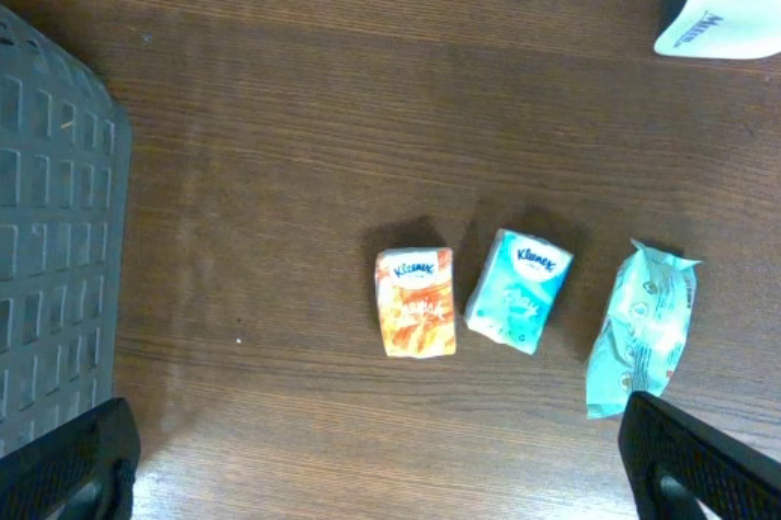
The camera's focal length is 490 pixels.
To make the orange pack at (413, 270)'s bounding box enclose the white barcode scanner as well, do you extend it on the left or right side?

Right.

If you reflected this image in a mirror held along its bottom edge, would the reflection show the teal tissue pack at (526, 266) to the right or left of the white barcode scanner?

Left.

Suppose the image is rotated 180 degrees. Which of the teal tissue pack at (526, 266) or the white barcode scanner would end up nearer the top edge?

The teal tissue pack.

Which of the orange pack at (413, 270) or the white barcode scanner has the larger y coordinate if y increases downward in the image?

The orange pack.

